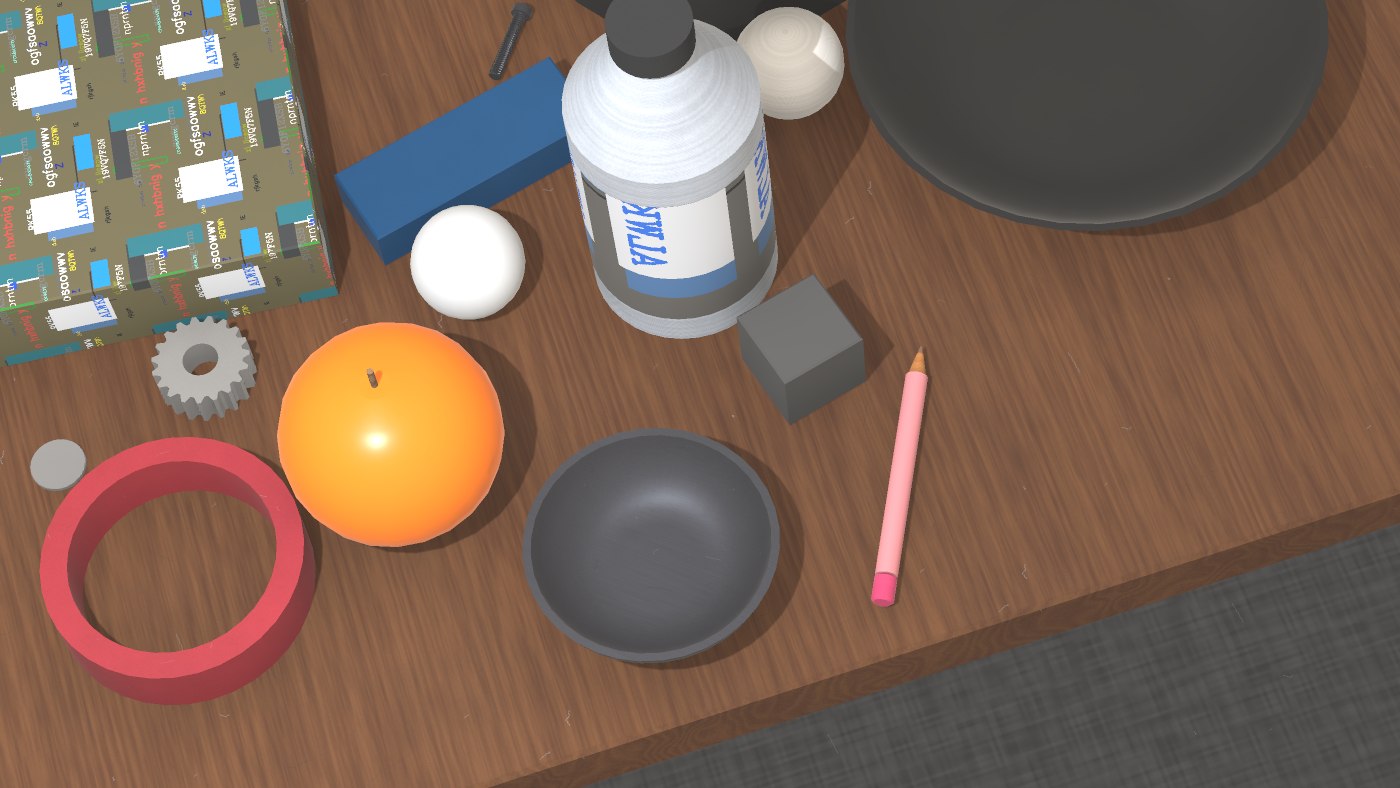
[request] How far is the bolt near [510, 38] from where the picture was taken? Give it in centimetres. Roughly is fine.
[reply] 133
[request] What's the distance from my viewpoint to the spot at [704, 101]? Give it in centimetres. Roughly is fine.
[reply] 117
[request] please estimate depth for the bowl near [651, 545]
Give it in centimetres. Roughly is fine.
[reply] 123
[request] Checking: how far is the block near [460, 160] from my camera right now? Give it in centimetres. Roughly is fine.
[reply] 129
